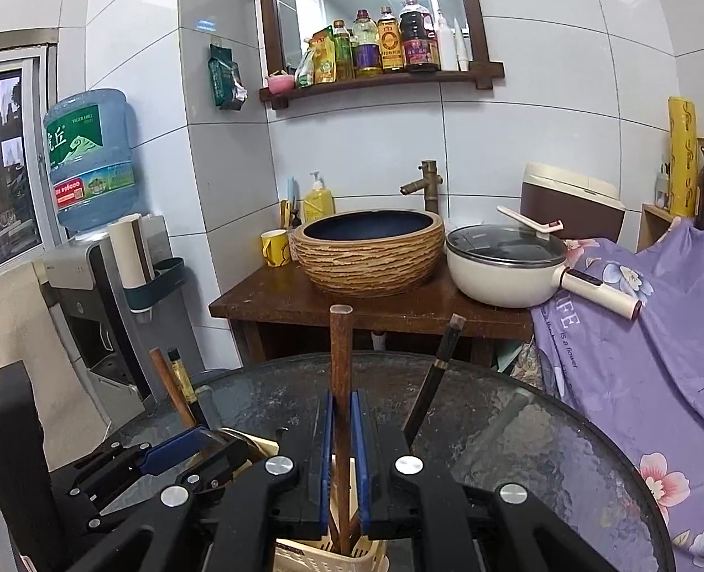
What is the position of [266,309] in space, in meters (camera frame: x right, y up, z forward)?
(-0.208, -0.056, 0.808)

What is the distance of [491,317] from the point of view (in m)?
0.662

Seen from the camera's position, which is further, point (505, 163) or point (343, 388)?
point (505, 163)

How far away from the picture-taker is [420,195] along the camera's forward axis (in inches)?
41.48

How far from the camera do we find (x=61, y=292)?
74.1cm

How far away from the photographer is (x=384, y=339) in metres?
1.027

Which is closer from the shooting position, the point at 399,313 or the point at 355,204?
the point at 399,313

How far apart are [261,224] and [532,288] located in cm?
84.8

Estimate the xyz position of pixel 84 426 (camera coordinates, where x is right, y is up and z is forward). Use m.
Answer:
(-0.934, -0.472, 0.839)

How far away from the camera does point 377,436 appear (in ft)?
0.301

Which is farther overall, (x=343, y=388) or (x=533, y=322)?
(x=533, y=322)

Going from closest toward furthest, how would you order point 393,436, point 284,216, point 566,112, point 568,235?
point 393,436
point 568,235
point 566,112
point 284,216

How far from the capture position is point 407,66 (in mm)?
802

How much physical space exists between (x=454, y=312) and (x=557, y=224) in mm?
315

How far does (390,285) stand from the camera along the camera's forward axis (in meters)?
0.762

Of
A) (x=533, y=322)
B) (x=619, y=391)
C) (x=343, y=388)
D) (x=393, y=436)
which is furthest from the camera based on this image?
(x=533, y=322)

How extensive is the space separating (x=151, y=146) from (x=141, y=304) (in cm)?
45.3

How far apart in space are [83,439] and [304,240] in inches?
41.05

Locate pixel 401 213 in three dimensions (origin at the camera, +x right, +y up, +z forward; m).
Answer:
(0.148, 0.215, 0.990)

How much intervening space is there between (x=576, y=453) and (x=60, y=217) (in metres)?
1.227

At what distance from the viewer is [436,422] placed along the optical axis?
1.384ft

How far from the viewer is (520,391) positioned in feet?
1.479

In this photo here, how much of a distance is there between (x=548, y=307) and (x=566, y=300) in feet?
0.143
